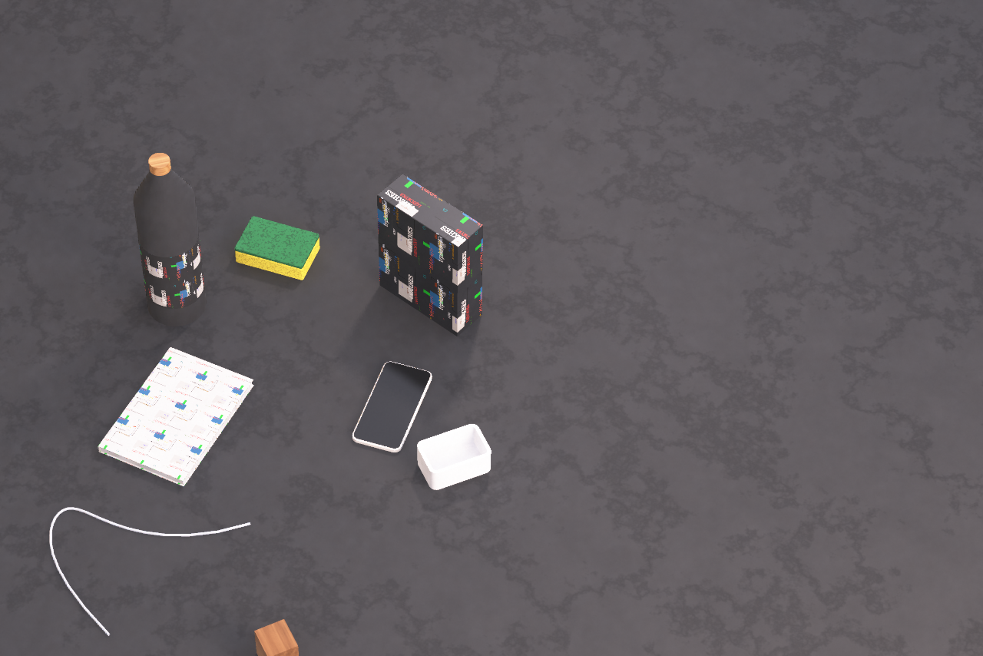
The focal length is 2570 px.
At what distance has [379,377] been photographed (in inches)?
147.62

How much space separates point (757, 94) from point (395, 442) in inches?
36.07

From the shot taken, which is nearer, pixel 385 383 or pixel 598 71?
pixel 385 383

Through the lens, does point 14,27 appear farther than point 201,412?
Yes

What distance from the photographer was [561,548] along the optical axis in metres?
3.569

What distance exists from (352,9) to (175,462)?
0.976m

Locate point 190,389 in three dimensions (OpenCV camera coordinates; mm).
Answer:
(-438, 90, 3723)

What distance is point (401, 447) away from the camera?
3672 millimetres

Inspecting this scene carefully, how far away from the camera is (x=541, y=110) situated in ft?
13.508

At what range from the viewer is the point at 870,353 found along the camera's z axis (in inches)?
149.67

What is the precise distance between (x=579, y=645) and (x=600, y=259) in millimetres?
698

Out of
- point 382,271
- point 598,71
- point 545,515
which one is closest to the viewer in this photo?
point 545,515

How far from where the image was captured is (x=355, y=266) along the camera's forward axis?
3899 mm

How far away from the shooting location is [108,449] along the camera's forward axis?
3.651 m

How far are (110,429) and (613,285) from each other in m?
0.787

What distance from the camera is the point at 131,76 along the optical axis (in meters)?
4.154

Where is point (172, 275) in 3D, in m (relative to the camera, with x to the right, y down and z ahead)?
(-0.464, -0.076, 3.729)
